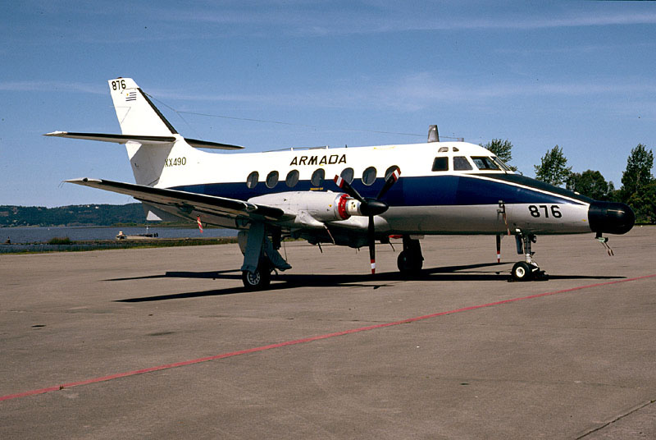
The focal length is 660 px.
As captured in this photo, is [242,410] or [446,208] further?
[446,208]

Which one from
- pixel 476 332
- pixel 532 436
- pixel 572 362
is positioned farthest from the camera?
pixel 476 332

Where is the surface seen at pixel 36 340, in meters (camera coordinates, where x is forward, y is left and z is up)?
(11.23, 4.97, -2.05)

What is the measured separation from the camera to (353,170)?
20547 mm

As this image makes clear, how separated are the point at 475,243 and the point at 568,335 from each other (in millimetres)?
37079

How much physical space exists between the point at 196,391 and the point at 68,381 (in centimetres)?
183

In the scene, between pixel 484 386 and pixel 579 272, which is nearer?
pixel 484 386

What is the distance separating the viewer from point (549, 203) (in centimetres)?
1803

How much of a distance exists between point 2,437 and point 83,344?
4.98 metres

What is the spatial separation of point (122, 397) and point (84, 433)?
1.27 meters

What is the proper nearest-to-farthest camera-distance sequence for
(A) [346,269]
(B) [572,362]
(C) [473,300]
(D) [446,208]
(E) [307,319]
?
(B) [572,362]
(E) [307,319]
(C) [473,300]
(D) [446,208]
(A) [346,269]

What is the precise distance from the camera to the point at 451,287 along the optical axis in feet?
59.4

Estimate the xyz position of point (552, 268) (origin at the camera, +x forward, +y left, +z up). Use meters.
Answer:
(23.38, -7.96, -1.73)

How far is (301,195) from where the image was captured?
19219 mm

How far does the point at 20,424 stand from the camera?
6.23 metres

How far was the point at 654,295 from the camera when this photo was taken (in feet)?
49.2

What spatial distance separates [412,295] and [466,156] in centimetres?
514

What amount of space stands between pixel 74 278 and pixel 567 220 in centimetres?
1759

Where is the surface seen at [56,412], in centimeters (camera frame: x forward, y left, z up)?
(665, 275, -194)

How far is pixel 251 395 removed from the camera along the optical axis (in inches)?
282

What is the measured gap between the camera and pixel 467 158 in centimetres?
1938

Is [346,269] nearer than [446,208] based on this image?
No

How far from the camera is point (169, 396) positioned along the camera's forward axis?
23.6 feet
